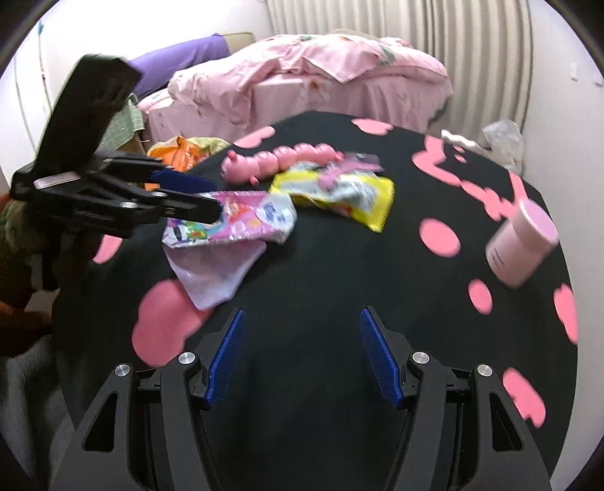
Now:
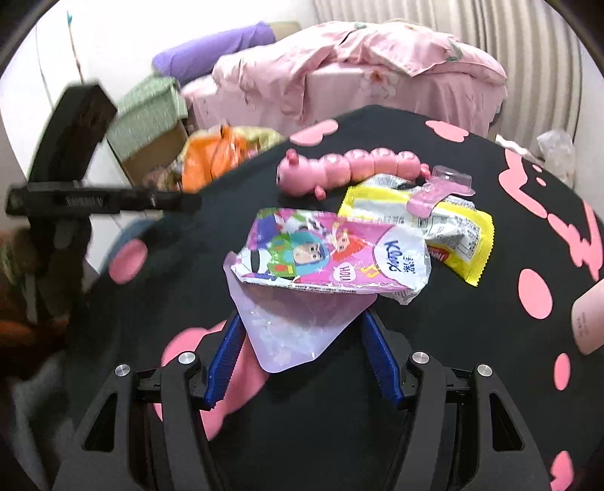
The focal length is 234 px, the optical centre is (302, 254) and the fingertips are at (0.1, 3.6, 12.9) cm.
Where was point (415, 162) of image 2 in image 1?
[330, 151]
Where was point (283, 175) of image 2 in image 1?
[226, 169]
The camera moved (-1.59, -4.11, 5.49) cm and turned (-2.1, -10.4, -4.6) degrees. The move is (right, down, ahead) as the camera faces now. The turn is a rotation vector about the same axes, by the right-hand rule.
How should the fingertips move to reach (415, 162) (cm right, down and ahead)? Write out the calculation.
Same point in image 1: (330, 151)
Lens distortion: too large to triangulate
Depth ≈ 18.6 cm
Right of the camera ≈ 10.4 cm
Down from the camera ≈ -8.4 cm
Offset = (right, down, depth) - fingertips = (10.4, -8.4, 18.6) - (0.1, 3.6, 12.9) = (10.3, -12.0, 5.7) cm
Would the fingertips close on that exact spot? no
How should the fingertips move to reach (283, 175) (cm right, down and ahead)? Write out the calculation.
Same point in image 1: (226, 169)
Lens distortion: too large to triangulate
Depth ≈ 18.7 cm
Right of the camera ≈ -1.6 cm
Down from the camera ≈ -6.5 cm
Offset = (right, down, depth) - fingertips = (-1.6, -6.5, 18.7) - (0.1, 3.6, 12.9) = (-1.7, -10.1, 5.8) cm
Would the fingertips close on that exact spot? no
